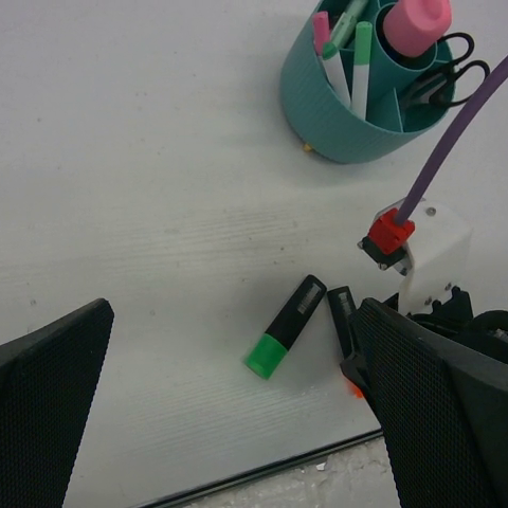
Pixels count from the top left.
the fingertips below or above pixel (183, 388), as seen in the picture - above
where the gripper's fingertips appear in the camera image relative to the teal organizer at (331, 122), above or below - below
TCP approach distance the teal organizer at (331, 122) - 24.2 cm
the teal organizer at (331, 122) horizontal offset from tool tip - right: 7.8 cm
